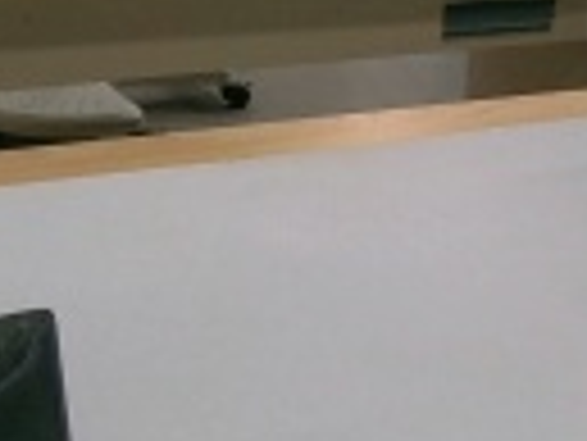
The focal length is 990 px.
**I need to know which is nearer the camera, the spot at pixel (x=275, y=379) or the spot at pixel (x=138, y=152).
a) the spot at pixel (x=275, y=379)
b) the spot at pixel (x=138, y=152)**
a

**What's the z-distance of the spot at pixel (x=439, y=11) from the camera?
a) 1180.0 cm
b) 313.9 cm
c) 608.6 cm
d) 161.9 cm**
d

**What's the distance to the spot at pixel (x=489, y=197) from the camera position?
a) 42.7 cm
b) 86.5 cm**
a

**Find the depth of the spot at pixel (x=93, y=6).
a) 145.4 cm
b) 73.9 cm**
a

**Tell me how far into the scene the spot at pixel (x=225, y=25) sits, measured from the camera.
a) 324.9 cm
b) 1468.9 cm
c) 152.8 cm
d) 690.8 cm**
c

